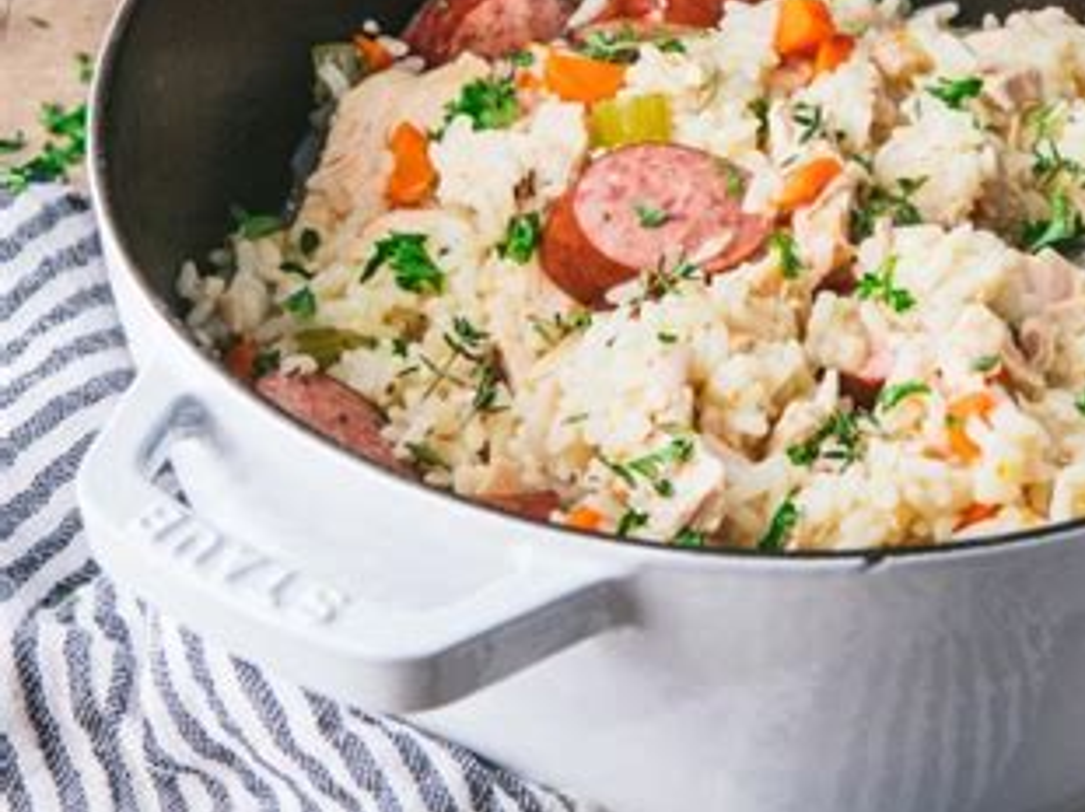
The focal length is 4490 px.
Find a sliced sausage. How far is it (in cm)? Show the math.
Pixel: (645, 218)
Edges: (544, 243), (740, 197)
Size in pixels = √((740 − 544)² + (243 − 197)²) = 201 px
Actual size ≈ 4.1 cm
Distance from the camera = focal length × actual size / size in pixels = 4490 × 4.1 / 201 = 91.6 cm
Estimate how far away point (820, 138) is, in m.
0.938
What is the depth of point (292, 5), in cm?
97.4
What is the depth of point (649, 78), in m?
0.954
